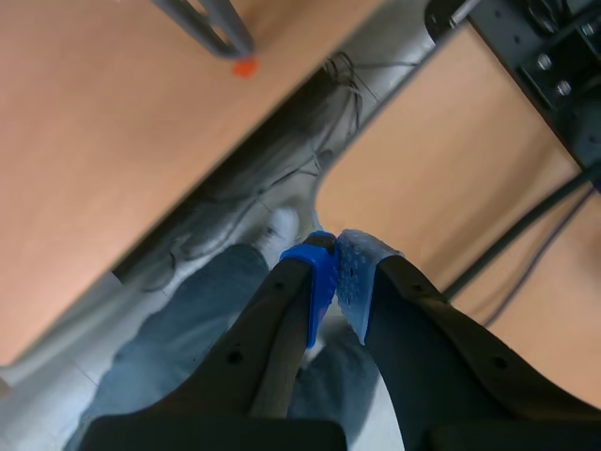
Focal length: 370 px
Pixel (x=146, y=211) is at a depth of 17 inches.
Pixel (x=151, y=283) sits 43 inches from the camera.
Taking depth into account, pixel (x=146, y=211) and pixel (x=401, y=151) are 11 inches apart.
The vector from pixel (x=226, y=185) to pixel (x=151, y=283) has a length of 25 inches.
Between pixel (x=226, y=185) and pixel (x=401, y=151), the lens is nearest to pixel (x=401, y=151).
Measured from the camera, pixel (x=408, y=211) is 15 inches away.
Checking pixel (x=442, y=402) against pixel (x=357, y=258), the one with less depth is pixel (x=442, y=402).
